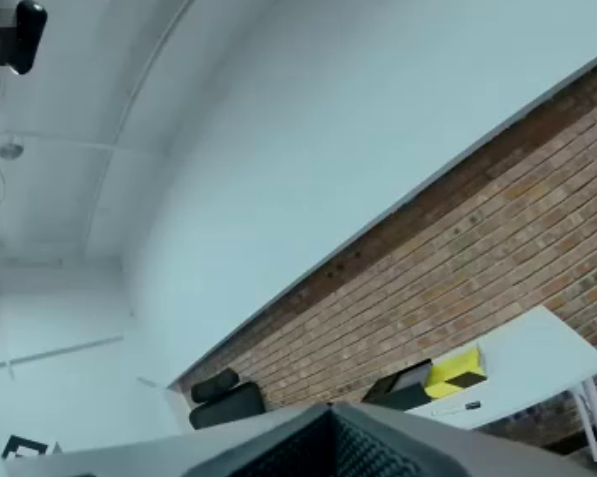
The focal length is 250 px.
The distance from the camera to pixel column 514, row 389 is 40cm.
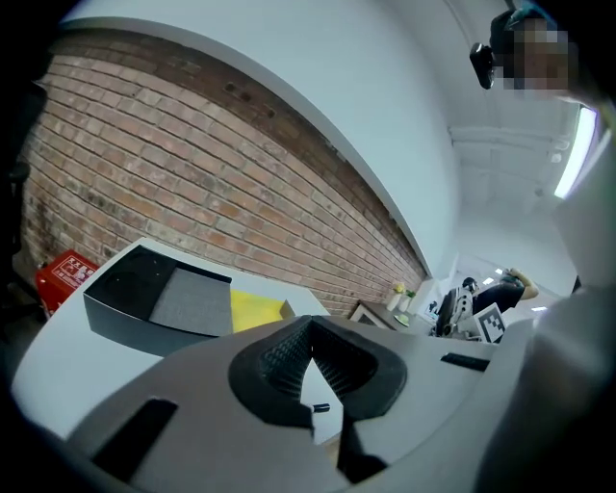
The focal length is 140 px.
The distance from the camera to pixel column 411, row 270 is 164cm.
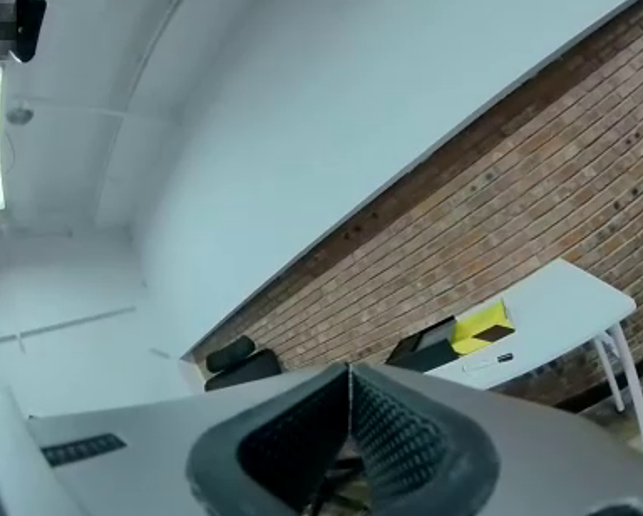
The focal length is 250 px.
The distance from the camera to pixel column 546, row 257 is 80cm.
